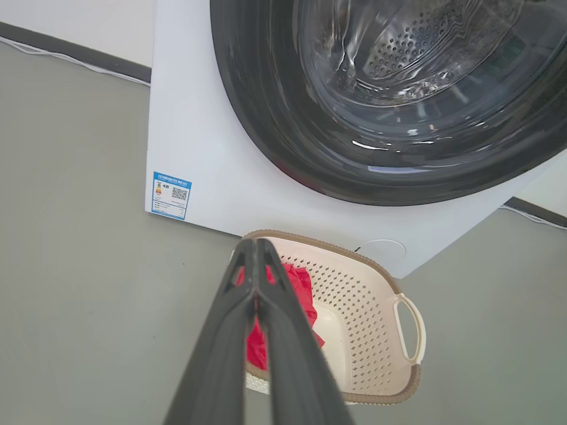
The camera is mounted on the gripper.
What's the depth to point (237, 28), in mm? 314
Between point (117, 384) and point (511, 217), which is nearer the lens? point (117, 384)
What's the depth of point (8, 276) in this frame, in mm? 419
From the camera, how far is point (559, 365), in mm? 748
